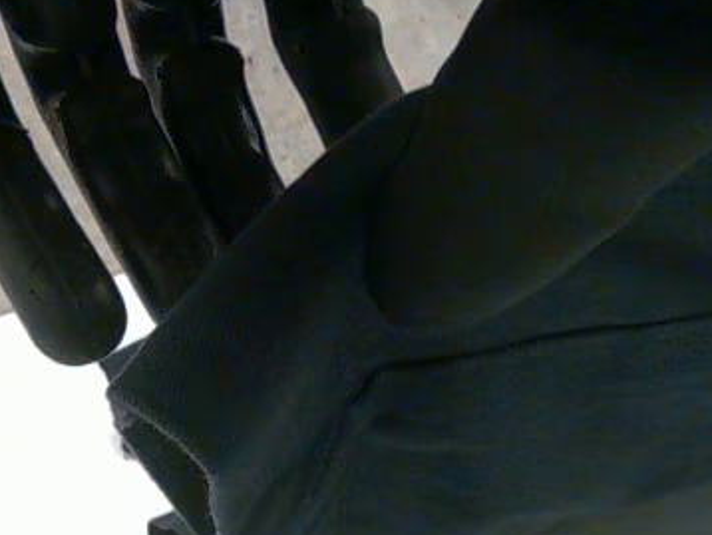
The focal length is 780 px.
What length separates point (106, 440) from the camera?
16.31 inches

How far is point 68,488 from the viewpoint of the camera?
1.228ft

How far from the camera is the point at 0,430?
0.456m

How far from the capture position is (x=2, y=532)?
1.149 feet

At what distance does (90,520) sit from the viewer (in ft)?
1.124

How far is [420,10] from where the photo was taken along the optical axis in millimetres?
816

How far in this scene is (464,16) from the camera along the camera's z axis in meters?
0.843

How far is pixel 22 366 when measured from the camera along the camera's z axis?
55.0cm
